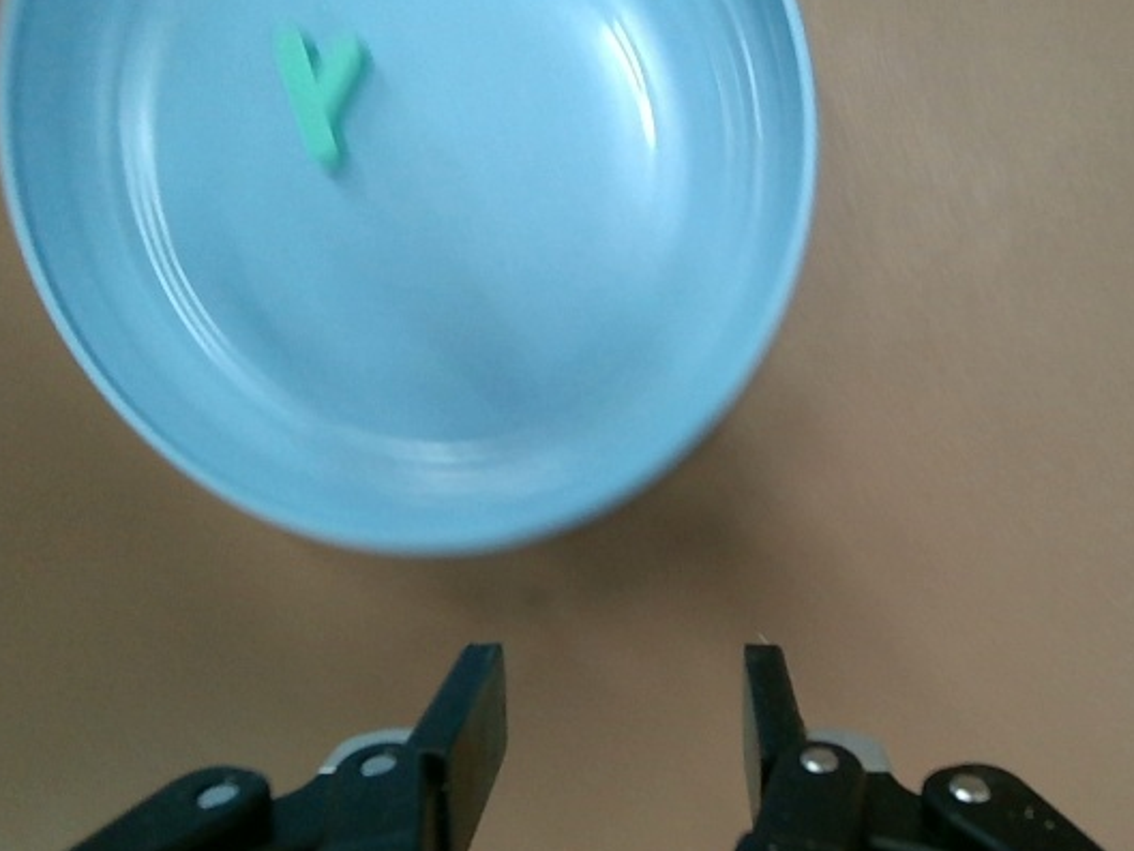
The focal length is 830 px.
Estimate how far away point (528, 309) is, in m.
0.219
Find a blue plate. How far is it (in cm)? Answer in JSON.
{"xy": [196, 429], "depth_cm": 21.4}
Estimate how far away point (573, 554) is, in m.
0.234
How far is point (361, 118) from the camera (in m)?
0.215
